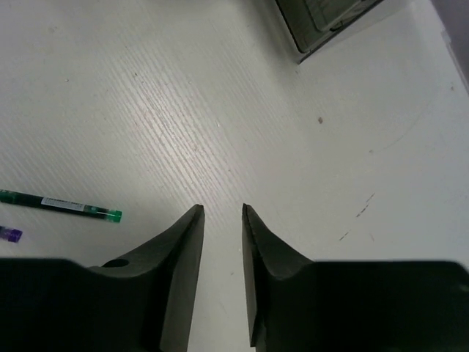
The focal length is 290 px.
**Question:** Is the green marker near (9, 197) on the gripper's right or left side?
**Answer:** I'd say left.

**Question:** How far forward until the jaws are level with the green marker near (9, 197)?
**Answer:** Roughly 4.2 cm.

